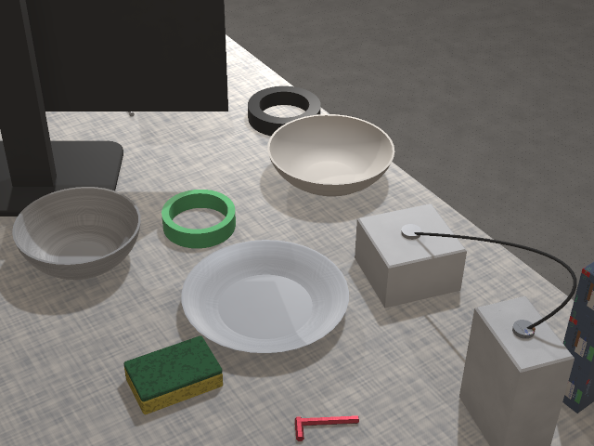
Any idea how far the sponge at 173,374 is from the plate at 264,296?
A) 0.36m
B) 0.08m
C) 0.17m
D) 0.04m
C
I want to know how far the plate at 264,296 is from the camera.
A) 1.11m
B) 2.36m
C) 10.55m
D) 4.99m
A
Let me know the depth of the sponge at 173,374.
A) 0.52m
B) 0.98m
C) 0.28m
B
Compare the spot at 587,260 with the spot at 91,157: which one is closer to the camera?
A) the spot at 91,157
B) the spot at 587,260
A
